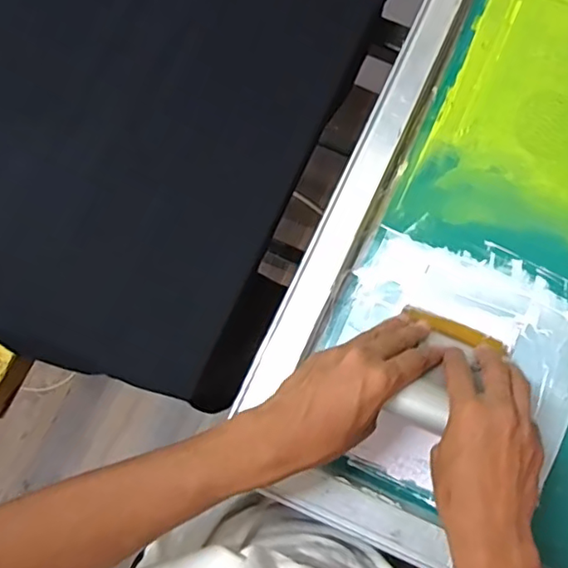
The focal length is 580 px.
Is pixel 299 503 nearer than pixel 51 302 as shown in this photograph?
Yes

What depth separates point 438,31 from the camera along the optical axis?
1.806ft

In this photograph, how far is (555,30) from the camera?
1.837 ft

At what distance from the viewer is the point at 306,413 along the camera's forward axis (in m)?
0.39

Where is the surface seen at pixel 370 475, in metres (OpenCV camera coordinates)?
(0.079, 0.164, 0.497)

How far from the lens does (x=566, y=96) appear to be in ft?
1.79

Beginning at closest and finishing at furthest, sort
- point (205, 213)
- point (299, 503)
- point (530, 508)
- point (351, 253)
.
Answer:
point (530, 508), point (299, 503), point (351, 253), point (205, 213)

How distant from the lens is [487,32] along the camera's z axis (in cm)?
57.0

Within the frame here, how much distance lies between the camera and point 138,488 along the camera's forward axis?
38.0 centimetres

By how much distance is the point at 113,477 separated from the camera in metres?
0.39

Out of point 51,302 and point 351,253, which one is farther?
point 51,302

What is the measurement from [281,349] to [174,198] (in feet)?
0.75

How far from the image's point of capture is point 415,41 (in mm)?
555

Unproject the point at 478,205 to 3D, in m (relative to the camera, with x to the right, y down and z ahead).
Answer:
(0.190, -0.076, 0.534)

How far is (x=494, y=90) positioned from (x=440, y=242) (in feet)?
0.55

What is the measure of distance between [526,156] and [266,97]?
11.36 inches

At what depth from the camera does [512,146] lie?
1.778 feet

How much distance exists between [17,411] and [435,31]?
1312mm

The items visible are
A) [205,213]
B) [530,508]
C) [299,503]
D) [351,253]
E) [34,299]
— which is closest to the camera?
[530,508]

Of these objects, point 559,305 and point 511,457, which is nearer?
point 511,457

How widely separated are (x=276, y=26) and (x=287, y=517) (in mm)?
507

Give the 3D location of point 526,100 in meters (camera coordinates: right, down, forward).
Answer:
(0.245, -0.185, 0.550)

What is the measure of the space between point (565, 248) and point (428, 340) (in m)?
0.17
